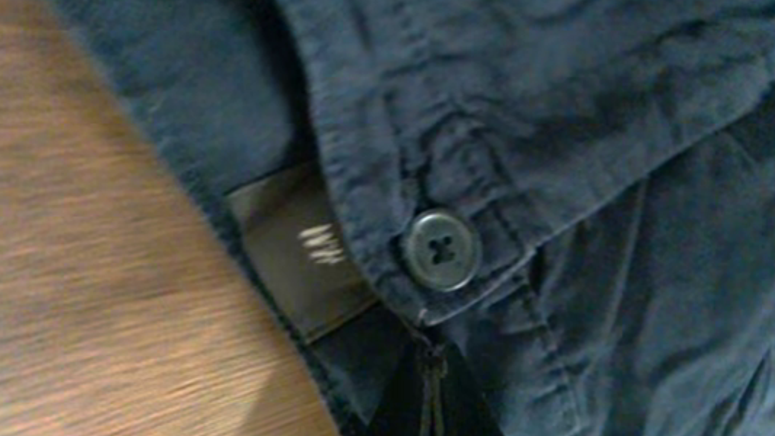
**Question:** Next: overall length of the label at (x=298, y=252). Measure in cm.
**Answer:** 3.7 cm

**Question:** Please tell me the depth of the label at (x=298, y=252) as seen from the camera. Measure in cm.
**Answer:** 10.2 cm

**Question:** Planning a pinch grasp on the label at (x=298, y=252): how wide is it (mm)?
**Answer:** 19 mm

